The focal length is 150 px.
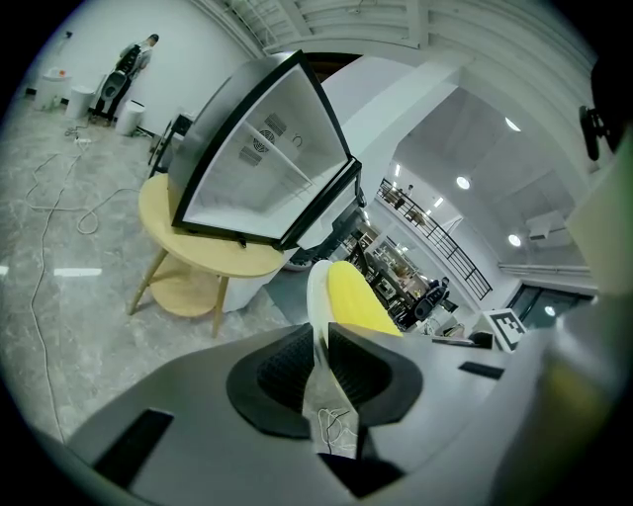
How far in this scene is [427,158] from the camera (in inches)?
159.09

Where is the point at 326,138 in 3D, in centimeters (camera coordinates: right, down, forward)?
(3.1, -38.5, 43.4)

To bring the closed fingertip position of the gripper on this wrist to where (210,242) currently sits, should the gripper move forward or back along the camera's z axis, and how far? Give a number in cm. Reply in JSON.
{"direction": "forward", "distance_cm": 25.1}

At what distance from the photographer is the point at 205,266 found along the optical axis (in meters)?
0.296

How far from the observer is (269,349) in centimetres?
6.8

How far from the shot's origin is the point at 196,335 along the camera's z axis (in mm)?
664

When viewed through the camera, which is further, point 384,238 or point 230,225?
point 384,238

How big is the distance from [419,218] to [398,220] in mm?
1090

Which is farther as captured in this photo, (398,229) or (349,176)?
(398,229)

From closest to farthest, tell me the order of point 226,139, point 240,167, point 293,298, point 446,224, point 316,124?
point 226,139 < point 316,124 < point 240,167 < point 293,298 < point 446,224

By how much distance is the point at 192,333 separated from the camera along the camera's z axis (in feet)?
2.141

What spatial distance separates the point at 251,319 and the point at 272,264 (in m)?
0.820

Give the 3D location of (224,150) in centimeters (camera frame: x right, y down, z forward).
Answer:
(-30.2, -32.9, 38.1)

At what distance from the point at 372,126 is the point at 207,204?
0.819 metres

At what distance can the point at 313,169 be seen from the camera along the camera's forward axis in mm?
552

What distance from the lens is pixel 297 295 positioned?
1.260 meters

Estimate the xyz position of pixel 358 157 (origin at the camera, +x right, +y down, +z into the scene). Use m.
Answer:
(0.200, -0.464, 0.644)

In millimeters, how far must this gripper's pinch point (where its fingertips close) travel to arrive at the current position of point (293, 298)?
1141

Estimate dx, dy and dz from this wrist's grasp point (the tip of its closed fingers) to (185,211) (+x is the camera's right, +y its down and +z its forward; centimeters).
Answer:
(-30.5, -14.5, 15.5)

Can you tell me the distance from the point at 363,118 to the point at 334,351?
3.223 ft

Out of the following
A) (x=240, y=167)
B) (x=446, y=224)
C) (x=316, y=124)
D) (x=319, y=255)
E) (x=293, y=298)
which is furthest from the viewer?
(x=446, y=224)

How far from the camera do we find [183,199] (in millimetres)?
244

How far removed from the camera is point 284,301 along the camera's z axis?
1077 mm

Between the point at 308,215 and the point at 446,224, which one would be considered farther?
the point at 446,224

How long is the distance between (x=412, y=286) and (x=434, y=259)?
453.8cm

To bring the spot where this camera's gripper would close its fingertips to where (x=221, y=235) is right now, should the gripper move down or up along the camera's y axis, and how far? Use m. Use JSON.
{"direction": "up", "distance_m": 0.103}

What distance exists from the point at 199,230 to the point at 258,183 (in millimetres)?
345
